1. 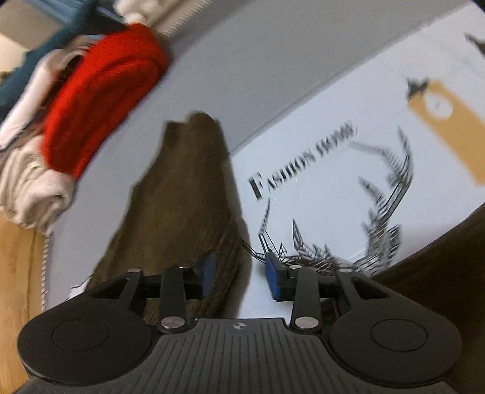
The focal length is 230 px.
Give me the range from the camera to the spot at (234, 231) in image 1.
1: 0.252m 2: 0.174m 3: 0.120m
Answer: 1
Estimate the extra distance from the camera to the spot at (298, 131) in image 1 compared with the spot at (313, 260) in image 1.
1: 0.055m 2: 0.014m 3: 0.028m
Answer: 1
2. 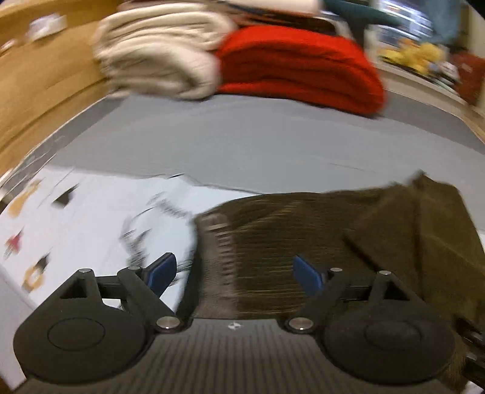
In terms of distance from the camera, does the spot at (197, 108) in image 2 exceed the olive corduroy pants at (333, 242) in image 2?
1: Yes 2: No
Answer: 1
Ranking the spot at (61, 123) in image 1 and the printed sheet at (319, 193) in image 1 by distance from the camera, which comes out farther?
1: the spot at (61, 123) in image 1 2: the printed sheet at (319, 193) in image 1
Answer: 1
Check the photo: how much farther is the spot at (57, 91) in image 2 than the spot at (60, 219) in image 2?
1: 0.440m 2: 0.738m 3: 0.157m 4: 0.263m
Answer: 4
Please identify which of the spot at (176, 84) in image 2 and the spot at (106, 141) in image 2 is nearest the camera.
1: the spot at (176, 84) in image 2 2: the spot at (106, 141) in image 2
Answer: 2
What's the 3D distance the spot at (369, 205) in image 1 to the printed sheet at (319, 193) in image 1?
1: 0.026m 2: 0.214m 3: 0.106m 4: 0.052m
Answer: 4
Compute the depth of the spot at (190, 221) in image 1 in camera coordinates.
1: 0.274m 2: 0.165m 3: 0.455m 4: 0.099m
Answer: 1
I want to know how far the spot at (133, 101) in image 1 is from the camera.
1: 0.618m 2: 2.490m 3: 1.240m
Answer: 1
